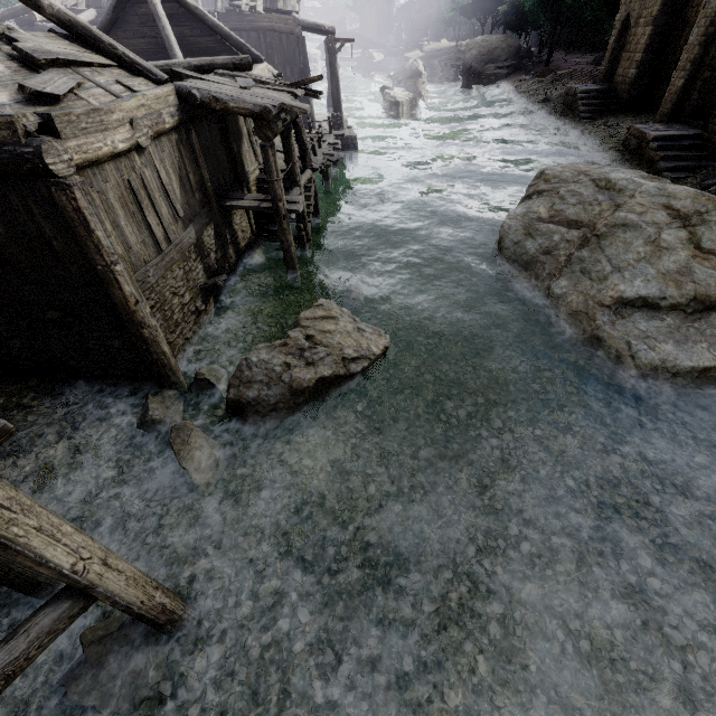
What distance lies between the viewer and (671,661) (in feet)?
16.5

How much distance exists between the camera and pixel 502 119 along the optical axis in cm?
2980

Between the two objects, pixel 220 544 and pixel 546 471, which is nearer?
pixel 220 544

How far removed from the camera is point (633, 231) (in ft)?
30.4

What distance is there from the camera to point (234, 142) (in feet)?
41.2

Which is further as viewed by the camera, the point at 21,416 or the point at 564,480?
the point at 21,416

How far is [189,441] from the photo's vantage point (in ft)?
23.6

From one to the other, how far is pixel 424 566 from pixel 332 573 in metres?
1.57

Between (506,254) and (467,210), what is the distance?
20.8ft

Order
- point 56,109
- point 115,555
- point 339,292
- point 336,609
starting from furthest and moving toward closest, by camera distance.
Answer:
point 339,292 > point 56,109 > point 336,609 > point 115,555

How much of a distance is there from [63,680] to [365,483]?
514cm

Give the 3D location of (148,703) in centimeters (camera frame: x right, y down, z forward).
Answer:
(-288, 473, 491)

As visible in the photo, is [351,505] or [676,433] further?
[676,433]

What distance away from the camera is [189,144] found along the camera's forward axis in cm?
983

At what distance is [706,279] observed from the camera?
8008 mm

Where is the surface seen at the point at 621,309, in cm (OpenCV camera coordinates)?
(656, -121, 891)

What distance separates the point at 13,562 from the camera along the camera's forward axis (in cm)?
506

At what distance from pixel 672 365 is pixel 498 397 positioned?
3.67 meters

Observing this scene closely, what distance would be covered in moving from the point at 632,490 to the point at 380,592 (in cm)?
521

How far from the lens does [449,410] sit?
8.55 metres

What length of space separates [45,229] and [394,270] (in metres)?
10.0

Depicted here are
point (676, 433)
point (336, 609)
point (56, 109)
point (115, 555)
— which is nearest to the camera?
point (115, 555)

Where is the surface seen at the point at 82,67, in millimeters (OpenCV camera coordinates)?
(-5862, -6171, 7609)
